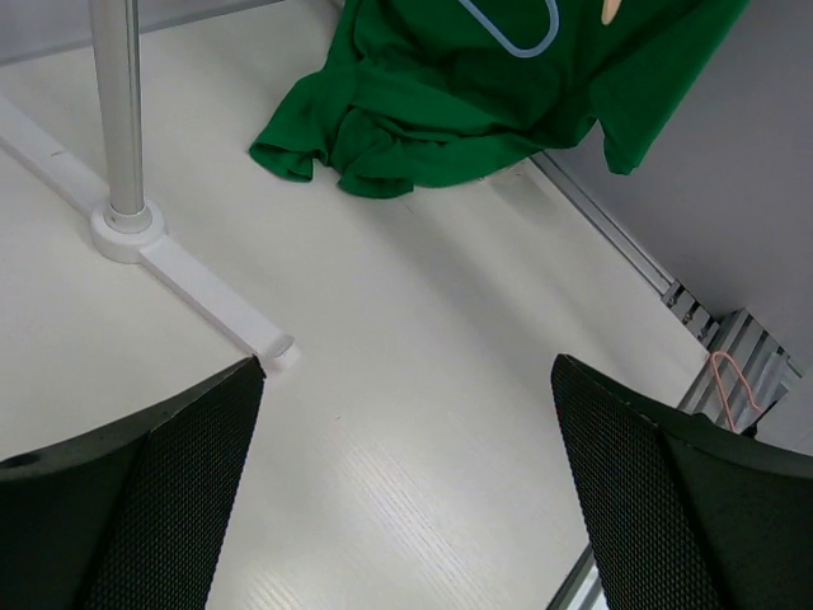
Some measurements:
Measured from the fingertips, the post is 31 centimeters away.
